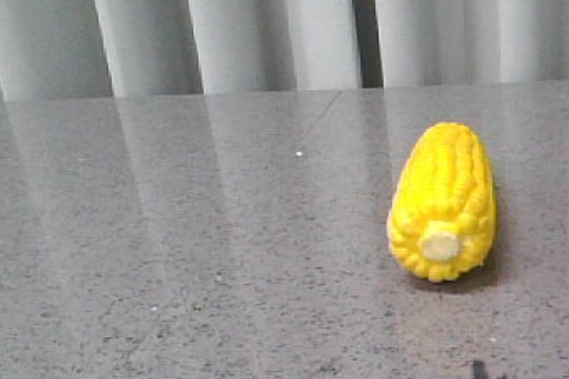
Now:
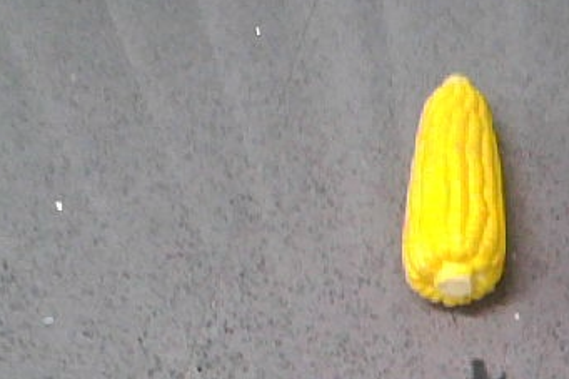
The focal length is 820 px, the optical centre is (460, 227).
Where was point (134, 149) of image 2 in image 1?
[127, 198]
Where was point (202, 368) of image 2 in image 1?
[163, 335]
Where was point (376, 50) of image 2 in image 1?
[376, 139]
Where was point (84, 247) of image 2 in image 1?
[59, 257]
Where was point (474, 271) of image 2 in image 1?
[461, 231]
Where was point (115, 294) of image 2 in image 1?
[83, 287]
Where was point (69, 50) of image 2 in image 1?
[81, 145]
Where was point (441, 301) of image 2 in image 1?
[426, 273]
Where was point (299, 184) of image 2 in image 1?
[288, 215]
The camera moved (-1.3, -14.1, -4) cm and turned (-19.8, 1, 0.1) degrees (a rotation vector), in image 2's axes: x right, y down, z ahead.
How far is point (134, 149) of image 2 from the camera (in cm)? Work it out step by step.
In image 1: (127, 198)
Lens distortion: small
Corrected for the turn = (127, 198) rotated by (19.8, -1, -0.1) degrees = (83, -102)
Shift in y = -102 - 149 = -251 px
Pixels from centre = -102 - 227 = -329 px
Depth = (focal length * move down - pixels from centre * move ahead) / shift = (820 * (-14.1) - (-329) * (-4)) / (-251) = (-11562 - 1316) / (-251) = -12878 / (-251) = 51.3 cm
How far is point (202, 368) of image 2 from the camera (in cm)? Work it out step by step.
In image 1: (163, 335)
Lens distortion: small
Corrected for the turn = (163, 335) rotated by (19.8, -1, -0.1) degrees = (142, 49)
Shift in y = 49 - 368 = -319 px
Pixels from centre = 49 - 227 = -178 px
Depth = (focal length * move down - pixels from centre * move ahead) / shift = (820 * (-14.1) - (-178) * (-4)) / (-319) = (-11562 - 712) / (-319) = -12274 / (-319) = 38.5 cm
